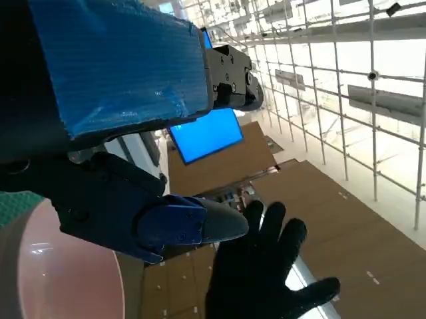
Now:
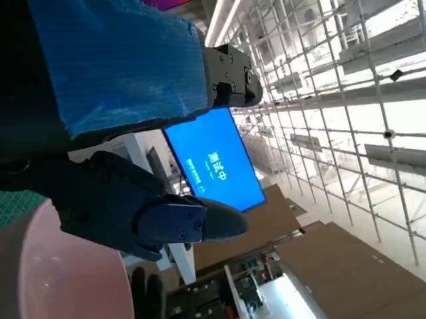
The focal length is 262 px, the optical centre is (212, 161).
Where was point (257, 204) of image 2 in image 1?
[235, 142]
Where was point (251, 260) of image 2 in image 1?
[228, 193]
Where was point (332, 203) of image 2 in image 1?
[308, 142]
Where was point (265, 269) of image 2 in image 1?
[240, 201]
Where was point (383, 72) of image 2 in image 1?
[380, 4]
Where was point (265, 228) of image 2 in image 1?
[242, 165]
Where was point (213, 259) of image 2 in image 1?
[191, 192]
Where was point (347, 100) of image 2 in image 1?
[338, 36]
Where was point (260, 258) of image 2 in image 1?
[236, 192]
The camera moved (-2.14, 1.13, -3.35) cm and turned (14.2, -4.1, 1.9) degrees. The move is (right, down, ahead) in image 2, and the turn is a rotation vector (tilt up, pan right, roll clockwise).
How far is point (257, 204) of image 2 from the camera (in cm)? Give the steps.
Same point in image 1: (235, 142)
Lens distortion: small
Corrected for the turn = (235, 142) rotated by (-14.2, 4.1, -1.9) degrees = (255, 206)
Shift in x = 255 − 257 = -2 px, too small to triangulate
Depth ≈ 142.0 cm
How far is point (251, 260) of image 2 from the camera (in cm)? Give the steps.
Same point in image 1: (228, 193)
Lens distortion: small
Corrected for the turn = (228, 193) rotated by (-14.2, 4.1, -1.9) degrees = (251, 262)
Shift in y = 262 − 260 = 2 px, too small to triangulate
Depth ≈ 360.7 cm
